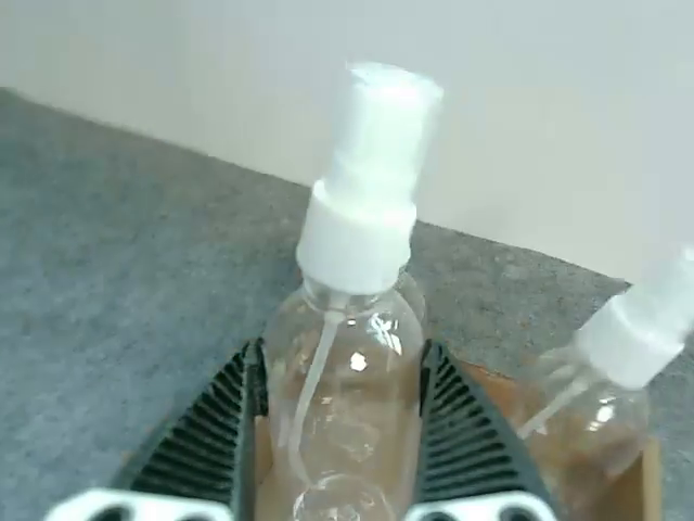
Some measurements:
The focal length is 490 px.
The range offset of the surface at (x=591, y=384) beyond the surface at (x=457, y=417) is 5 centimeters.
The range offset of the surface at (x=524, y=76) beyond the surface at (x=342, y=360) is 18 centimeters.
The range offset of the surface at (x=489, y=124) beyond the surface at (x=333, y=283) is 21 centimeters.
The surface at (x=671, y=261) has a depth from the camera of 13 centimeters.
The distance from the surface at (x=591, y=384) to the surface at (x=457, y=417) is 8 centimeters.
